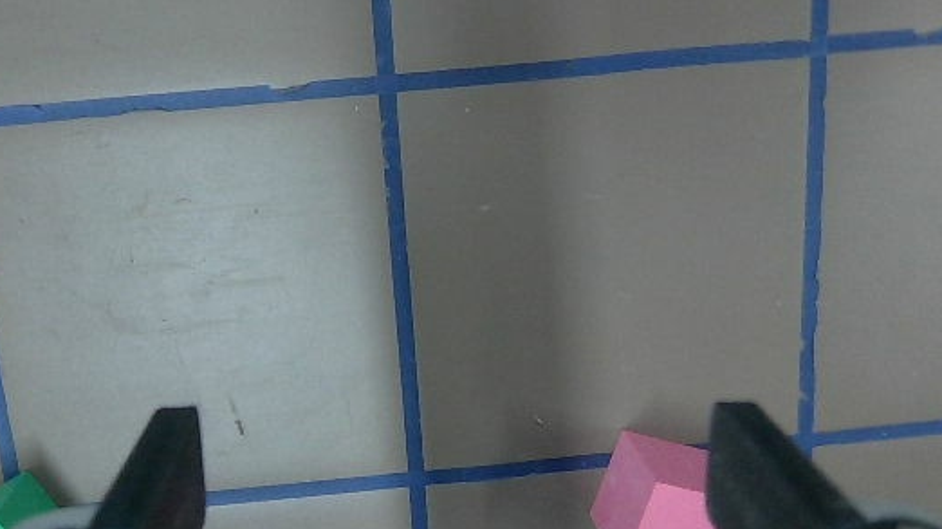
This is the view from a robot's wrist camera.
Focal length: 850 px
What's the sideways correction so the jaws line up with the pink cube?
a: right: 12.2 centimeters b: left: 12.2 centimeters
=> a: right: 12.2 centimeters
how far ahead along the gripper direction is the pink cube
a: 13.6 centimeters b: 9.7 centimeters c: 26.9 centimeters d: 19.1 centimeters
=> c: 26.9 centimeters
